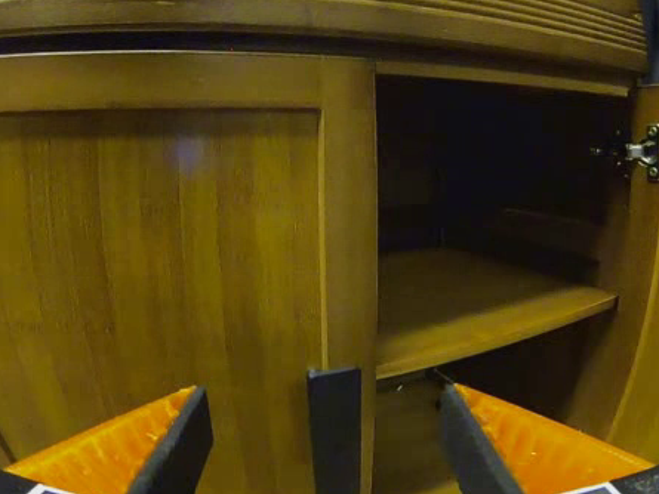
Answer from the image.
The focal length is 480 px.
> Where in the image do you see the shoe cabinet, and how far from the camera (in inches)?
(270,8), 7.8 inches
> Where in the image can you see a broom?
No broom visible.
